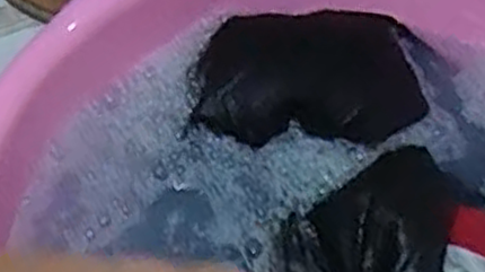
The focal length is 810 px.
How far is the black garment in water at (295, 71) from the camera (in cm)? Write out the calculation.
Edge pixels: (190, 114), (428, 108)
Real size ≈ 14.6 cm
Size in the image = √((428 − 190)² + (114 − 108)²) = 238 px
Depth = focal length × real size ÷ size in the image = 810 × 14.6 ÷ 238 = 49.7 cm
